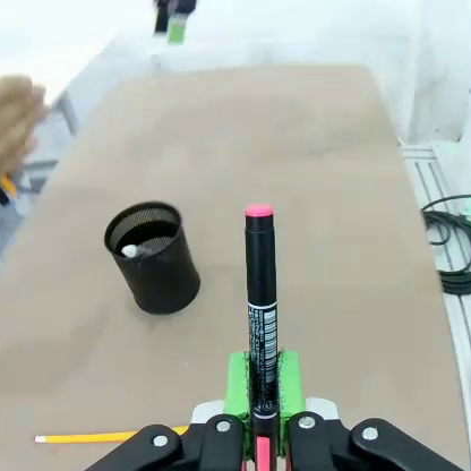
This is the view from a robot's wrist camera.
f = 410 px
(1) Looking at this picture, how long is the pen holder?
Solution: Approximately 12.3 cm
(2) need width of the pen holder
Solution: Approximately 7.2 cm
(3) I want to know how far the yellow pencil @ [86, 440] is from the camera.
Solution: Approximately 36.0 cm
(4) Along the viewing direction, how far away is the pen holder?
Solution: Approximately 39.1 cm
